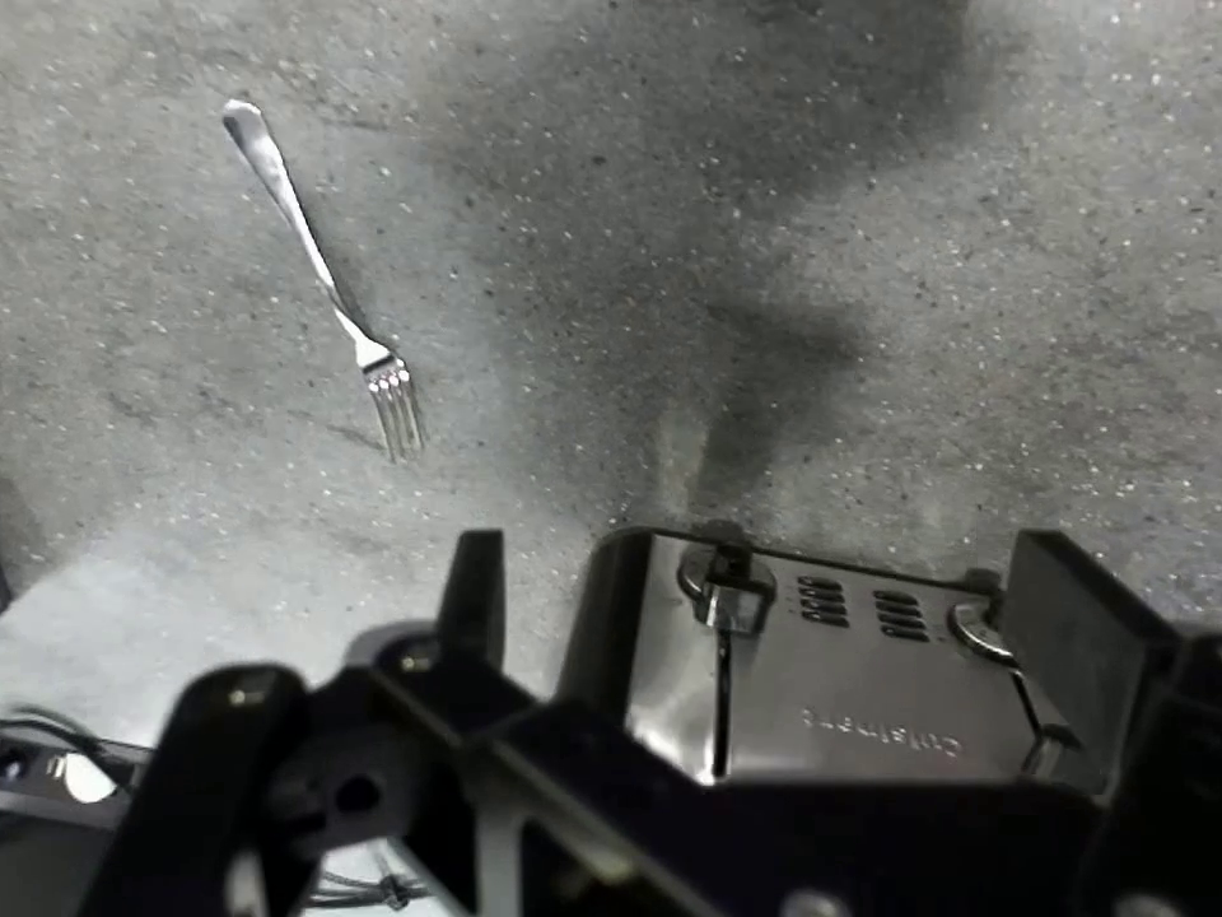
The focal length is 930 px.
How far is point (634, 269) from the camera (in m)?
0.461
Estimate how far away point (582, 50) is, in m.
0.409
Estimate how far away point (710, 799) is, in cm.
8.5
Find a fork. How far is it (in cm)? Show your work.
Position in the image: (386, 373)
Endpoints: (241, 99), (417, 450)
Size in the image = sqrt((417 - 241)^2 + (450 - 99)^2) = 393 px
Real size ≈ 19.8 cm
Depth = focal length * real size / size in the image = 930 * 19.8 / 393 = 46.9 cm
